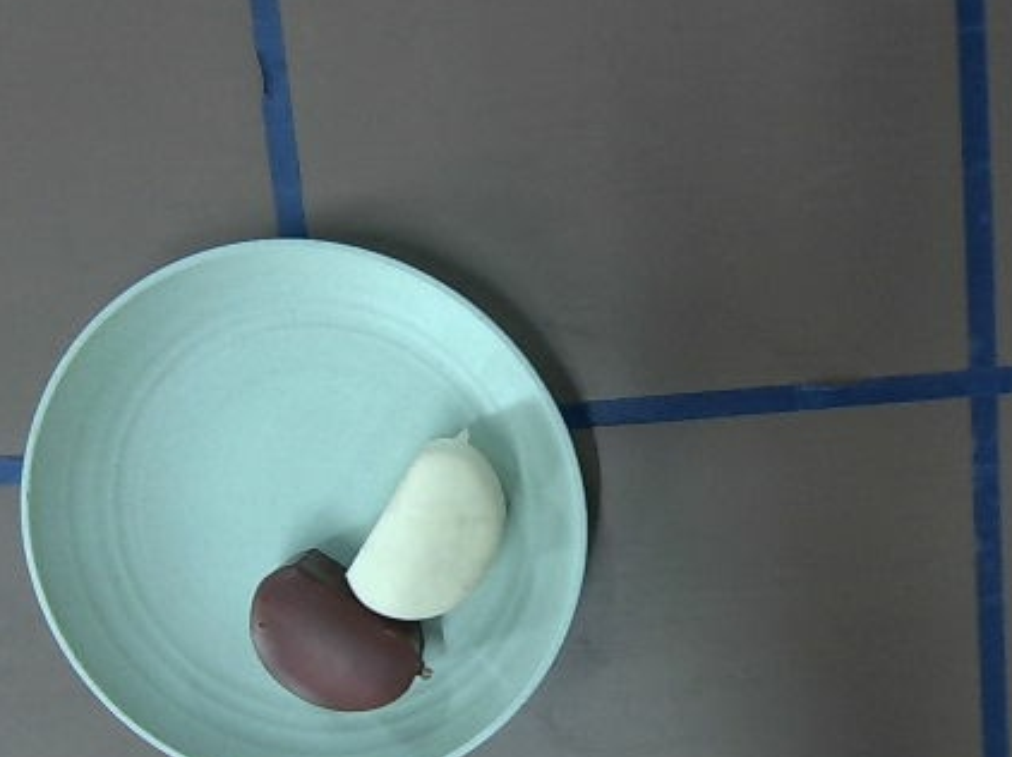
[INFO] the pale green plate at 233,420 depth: 40.8 centimeters
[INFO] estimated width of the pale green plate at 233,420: 20.0 centimeters
